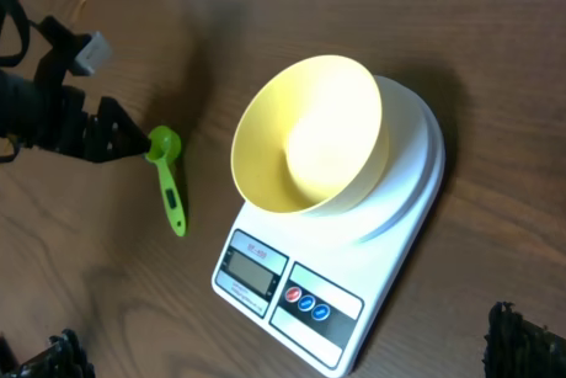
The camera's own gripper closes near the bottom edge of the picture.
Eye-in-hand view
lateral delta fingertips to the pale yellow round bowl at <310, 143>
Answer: Right by 2.6 cm
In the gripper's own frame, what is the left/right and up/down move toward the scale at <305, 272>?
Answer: Right by 2.2 cm and down by 9.5 cm
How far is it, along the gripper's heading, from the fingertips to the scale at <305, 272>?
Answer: 19.3 cm
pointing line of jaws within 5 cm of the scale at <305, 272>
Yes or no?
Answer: No
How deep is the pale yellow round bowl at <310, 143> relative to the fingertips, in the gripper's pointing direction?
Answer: 24.1 cm
